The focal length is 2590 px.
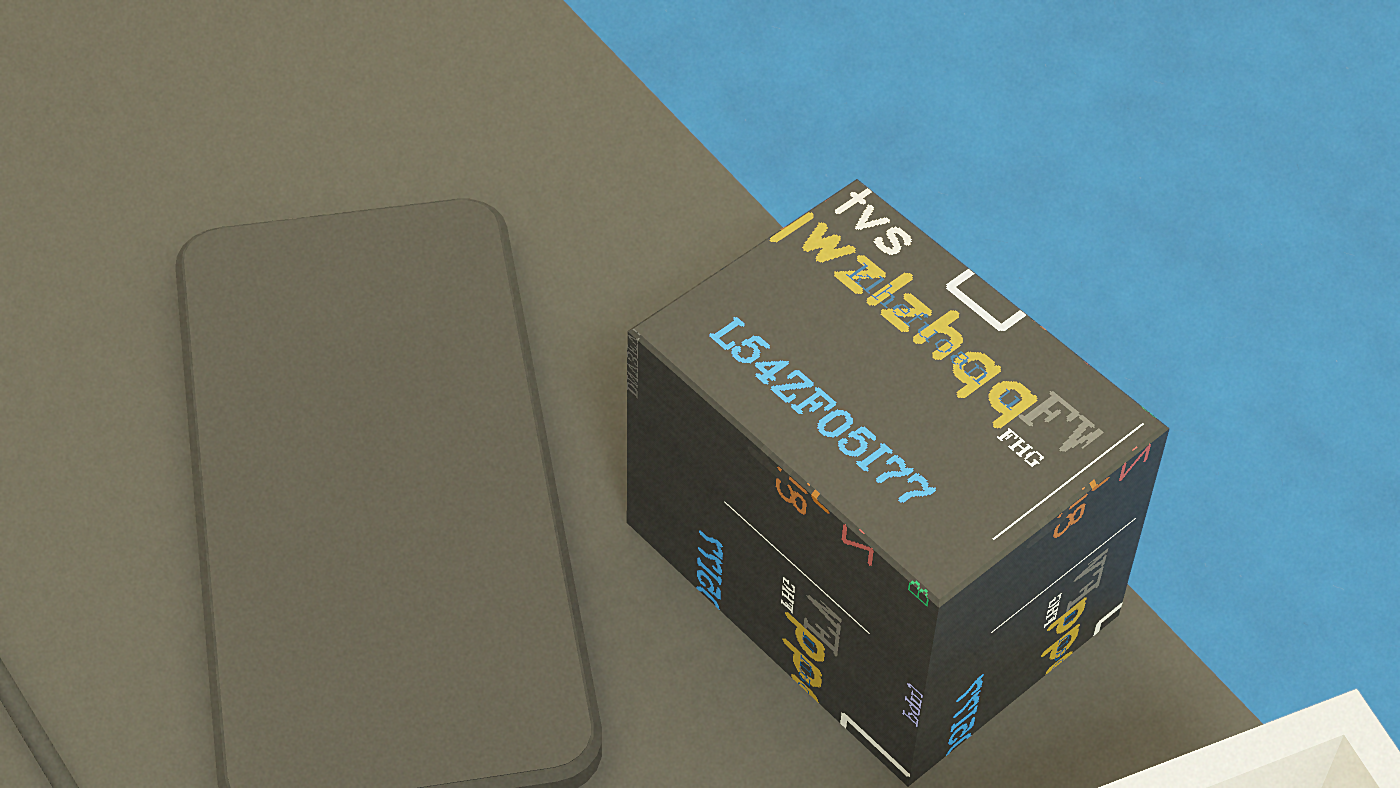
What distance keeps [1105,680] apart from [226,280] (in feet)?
0.640

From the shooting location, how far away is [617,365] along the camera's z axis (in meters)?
0.530

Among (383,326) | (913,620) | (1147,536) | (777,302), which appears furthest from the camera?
(1147,536)

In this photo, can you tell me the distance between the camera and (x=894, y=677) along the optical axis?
45.0 centimetres

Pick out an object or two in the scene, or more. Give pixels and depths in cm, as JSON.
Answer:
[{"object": "phone", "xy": [379, 508], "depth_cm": 49.6}]

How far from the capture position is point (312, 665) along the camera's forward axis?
474 mm

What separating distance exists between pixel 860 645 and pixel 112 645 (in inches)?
5.59

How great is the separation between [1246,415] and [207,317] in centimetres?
106.4

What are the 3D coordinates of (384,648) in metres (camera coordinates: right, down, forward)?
(-0.058, 0.047, 0.476)

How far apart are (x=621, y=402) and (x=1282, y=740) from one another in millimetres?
176

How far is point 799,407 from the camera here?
0.448 meters

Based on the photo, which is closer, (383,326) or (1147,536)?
(383,326)

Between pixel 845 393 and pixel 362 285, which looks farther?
pixel 362 285

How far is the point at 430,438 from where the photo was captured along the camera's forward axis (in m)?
0.507

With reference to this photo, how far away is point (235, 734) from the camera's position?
1.523 ft

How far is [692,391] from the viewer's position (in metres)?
0.451

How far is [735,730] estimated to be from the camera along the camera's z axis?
47.7cm

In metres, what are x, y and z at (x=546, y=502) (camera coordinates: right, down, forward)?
(-0.030, 0.021, 0.498)
